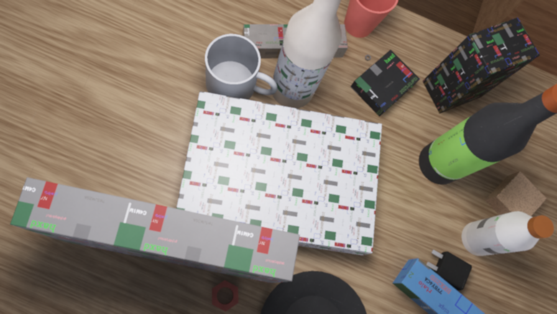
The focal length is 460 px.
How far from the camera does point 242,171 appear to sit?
704mm

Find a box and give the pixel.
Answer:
[385, 83]

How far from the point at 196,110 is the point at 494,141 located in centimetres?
42.9

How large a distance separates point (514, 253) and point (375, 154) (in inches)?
11.74

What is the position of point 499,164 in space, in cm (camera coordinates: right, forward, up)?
(39.2, 82.4, -1.4)

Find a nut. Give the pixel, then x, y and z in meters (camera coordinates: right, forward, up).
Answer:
(233, 300), at (-0.066, 0.682, -0.210)

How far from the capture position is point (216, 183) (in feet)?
2.28

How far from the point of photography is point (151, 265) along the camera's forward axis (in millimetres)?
699

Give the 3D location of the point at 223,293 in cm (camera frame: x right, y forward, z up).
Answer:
(-8.3, 70.2, -20.5)

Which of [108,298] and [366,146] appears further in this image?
[366,146]

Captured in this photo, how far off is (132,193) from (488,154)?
1.725 ft

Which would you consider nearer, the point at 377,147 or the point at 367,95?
the point at 377,147

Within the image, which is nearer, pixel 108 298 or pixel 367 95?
pixel 108 298

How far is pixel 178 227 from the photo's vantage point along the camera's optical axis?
0.52 metres

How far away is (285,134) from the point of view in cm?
73.0

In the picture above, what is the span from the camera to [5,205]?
0.69 m

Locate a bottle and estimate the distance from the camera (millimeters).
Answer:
[505,233], 665 millimeters

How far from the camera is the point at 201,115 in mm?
719

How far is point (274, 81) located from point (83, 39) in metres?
0.34

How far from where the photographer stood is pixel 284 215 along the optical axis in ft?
2.28
